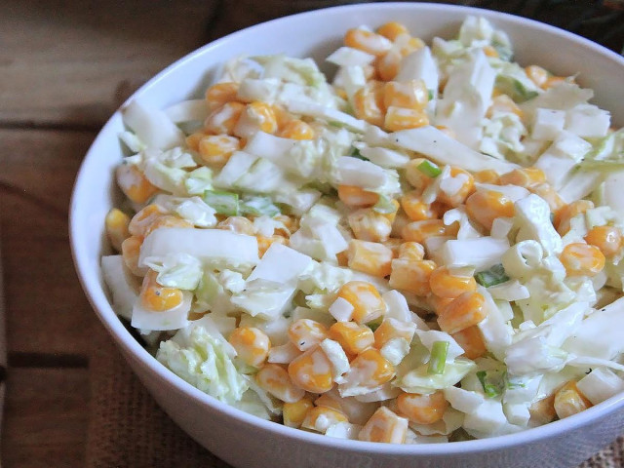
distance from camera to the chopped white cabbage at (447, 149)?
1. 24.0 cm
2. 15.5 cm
1.
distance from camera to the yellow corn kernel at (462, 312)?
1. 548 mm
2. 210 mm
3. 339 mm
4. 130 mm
2.
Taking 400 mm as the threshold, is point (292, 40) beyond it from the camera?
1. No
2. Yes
1.
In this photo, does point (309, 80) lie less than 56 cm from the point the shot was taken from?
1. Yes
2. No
1.
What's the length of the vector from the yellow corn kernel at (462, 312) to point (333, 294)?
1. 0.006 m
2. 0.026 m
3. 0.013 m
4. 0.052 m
2.
